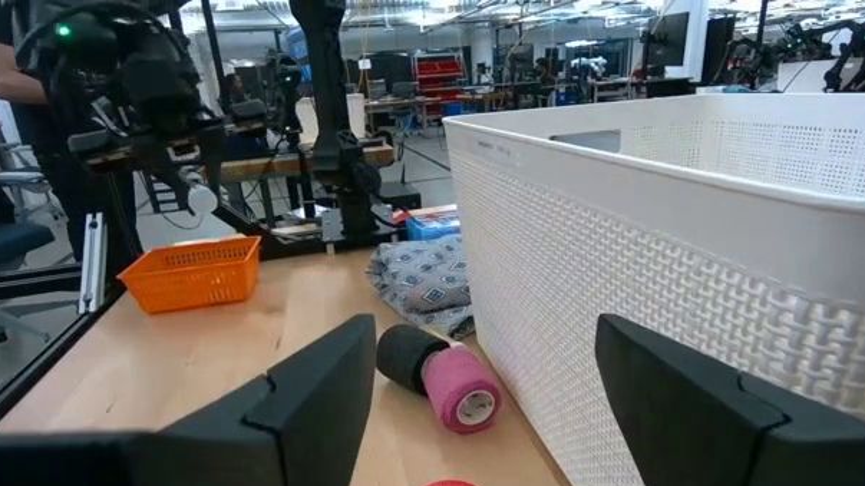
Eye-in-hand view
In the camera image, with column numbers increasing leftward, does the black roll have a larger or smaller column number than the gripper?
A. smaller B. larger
B.

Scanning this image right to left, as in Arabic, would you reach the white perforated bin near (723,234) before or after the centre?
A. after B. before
B.

